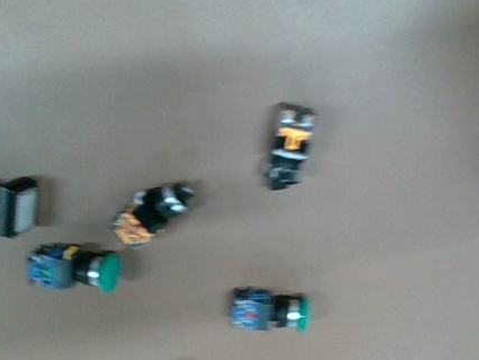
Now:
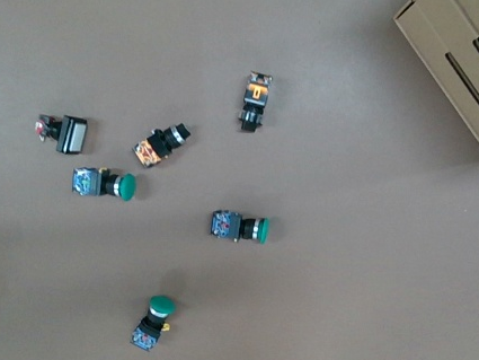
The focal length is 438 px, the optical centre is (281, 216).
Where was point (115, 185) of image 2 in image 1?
[91, 273]
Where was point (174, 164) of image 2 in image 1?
[171, 232]
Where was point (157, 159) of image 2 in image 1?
[147, 236]
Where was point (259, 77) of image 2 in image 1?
[295, 116]
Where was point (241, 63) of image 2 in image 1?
[263, 89]
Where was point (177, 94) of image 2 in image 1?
[167, 136]
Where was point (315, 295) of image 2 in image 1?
out of view
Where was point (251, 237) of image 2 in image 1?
[288, 325]
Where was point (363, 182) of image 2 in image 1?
[434, 241]
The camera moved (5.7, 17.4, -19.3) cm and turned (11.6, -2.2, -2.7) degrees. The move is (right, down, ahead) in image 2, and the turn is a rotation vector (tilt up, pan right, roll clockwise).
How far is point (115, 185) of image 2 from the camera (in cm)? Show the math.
Same point in image 1: (91, 273)
Lens distortion: small
Corrected for the turn = (91, 273) rotated by (-11.6, 2.2, 2.7) degrees = (98, 356)
Shift in y = 356 - 185 = 171 px
Pixels from centre = 356 - 216 = 140 px
Depth = (focal length * move down - pixels from centre * move ahead) / shift = (438 * 17.4 - 140 * (-19.3)) / 171 = (7621.2 - (-2702)) / 171 = 10323.2 / 171 = 60.4 cm
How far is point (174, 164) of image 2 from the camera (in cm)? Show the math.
Same point in image 1: (171, 232)
Lens distortion: small
Corrected for the turn = (171, 232) rotated by (-11.6, 2.2, 2.7) degrees = (183, 317)
Shift in y = 317 - 164 = 153 px
Pixels from centre = 317 - 216 = 101 px
Depth = (focal length * move down - pixels from centre * move ahead) / shift = (438 * 17.4 - 101 * (-19.3)) / 153 = (7621.2 - (-1949.3)) / 153 = 9570.5 / 153 = 62.6 cm
